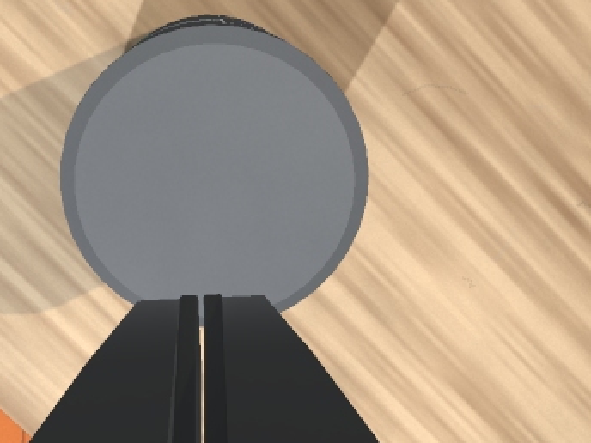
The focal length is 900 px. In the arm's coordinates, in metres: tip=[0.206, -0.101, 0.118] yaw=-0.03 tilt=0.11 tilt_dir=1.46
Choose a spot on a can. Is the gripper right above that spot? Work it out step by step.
Can: pixel (213, 167)
Going straight down, the gripper lands at: (202, 182)
Error right in the image ≈ 0.003 m
Error up in the image ≈ 0.004 m
Image right, in the arm's axes = (cos(yaw), sin(yaw)) = (cos(-0.03), sin(-0.03)) = (1.000, -0.030)
Image up, in the arm's axes = (-sin(yaw), cos(yaw)) = (0.030, 1.000)
Move = error right · image right + error up · image up = 0.003 · (1.000, -0.030) + 0.004 · (0.030, 1.000) = (0.003, 0.004) m
New position = tip + move = (0.206, -0.101) + (0.003, 0.004) = (0.209, -0.097) m
Distance to move = √(0.003² + 0.004²) = 0.005 m
Lined up (within 0.02 m)? 0.005 < 0.02, so yes
